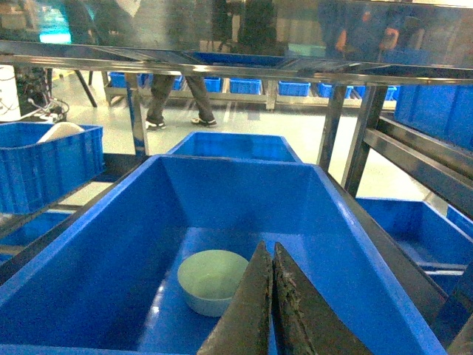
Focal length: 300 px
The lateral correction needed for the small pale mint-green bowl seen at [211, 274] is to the left.
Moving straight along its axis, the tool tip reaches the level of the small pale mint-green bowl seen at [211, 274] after 297 millimetres.
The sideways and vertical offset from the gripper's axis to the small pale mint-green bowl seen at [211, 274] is 65 millimetres to the left and 326 millimetres down.
